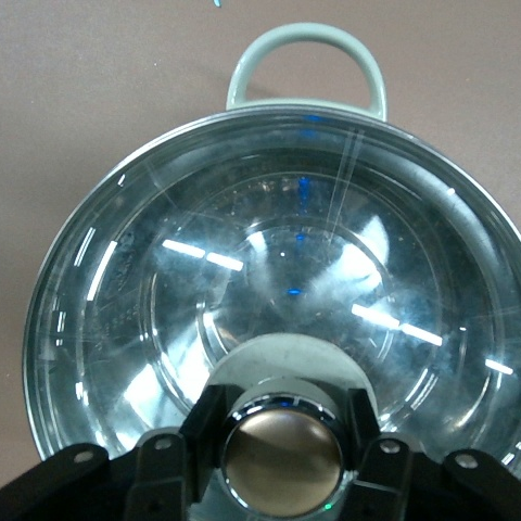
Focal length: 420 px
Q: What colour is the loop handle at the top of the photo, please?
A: Pale mint green.
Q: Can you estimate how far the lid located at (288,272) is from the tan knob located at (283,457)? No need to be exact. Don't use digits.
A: Sixteen centimetres.
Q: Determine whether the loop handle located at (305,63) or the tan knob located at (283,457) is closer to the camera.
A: The tan knob.
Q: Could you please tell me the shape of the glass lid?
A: The glass lid is round.
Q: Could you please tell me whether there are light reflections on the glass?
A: Yes, there are bright light reflections on the glass.
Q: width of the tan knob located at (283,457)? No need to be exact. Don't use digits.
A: Four centimetres.
